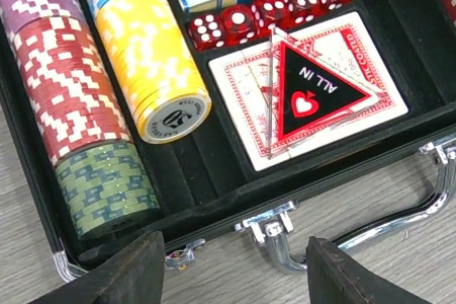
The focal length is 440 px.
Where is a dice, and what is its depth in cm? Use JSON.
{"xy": [237, 19], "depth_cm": 23.6}
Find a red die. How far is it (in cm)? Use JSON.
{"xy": [207, 30], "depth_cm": 23.2}
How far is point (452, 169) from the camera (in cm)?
23.1
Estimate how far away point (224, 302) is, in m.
0.229
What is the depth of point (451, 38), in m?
0.251
